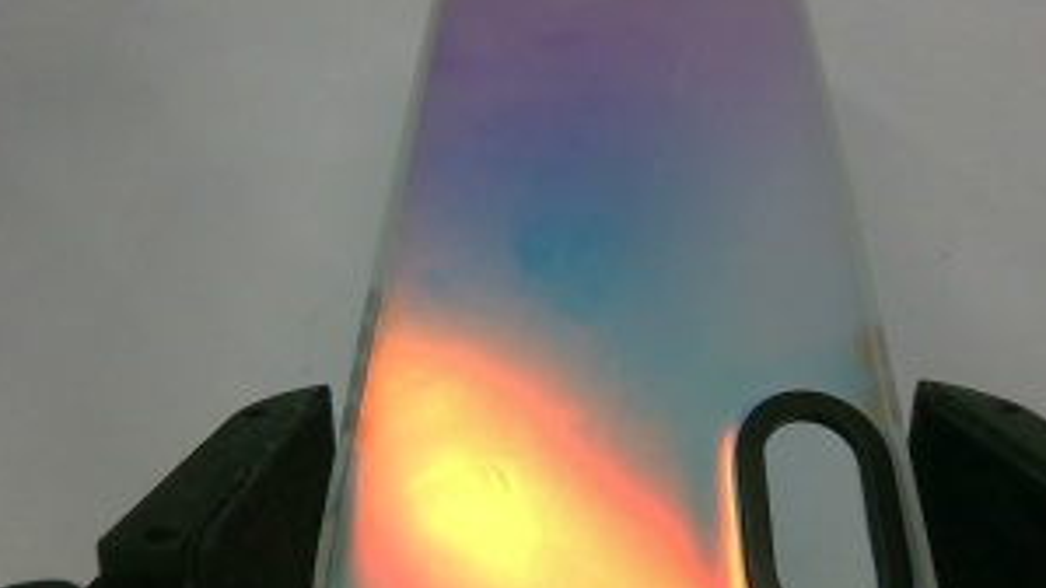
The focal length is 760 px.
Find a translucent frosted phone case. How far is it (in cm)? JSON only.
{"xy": [620, 320], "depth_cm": 9.4}
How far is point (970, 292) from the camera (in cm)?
18.6
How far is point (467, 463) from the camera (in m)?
0.085
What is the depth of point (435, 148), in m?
0.114
